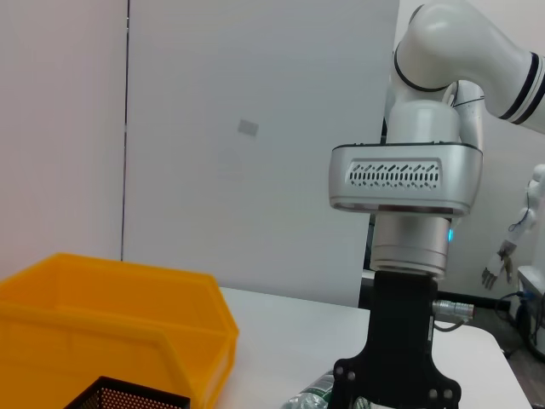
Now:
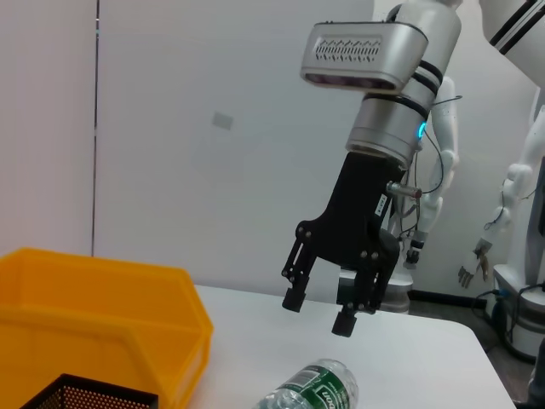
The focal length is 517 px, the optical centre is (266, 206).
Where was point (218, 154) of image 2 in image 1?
[243, 160]
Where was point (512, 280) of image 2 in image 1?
[537, 282]
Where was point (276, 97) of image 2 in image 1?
[300, 105]
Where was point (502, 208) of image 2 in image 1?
[527, 209]
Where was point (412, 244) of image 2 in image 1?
hidden
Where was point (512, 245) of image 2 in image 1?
[537, 247]
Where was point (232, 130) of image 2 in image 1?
[257, 137]
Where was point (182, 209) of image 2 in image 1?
[208, 213]
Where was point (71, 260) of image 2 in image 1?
[105, 265]
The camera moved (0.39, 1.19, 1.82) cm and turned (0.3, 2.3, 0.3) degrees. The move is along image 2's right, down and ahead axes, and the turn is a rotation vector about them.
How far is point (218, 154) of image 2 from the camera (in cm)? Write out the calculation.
Same point in image 1: (243, 160)
Lens distortion: small
With the camera's turn undone = (243, 160) rotated by (-0.3, -2.3, -0.3) degrees = (222, 163)
Shift in y = 163 − 154 = 9 px, too small to triangulate
Estimated depth ≈ 79.2 cm
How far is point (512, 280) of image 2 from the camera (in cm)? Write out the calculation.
Same point in image 1: (537, 282)
Lens distortion: small
With the camera's turn undone = (537, 282) rotated by (-0.3, -2.3, -0.3) degrees = (512, 282)
Shift in y = 282 − 280 = 2 px, too small to triangulate
Estimated depth ≈ 260.3 cm
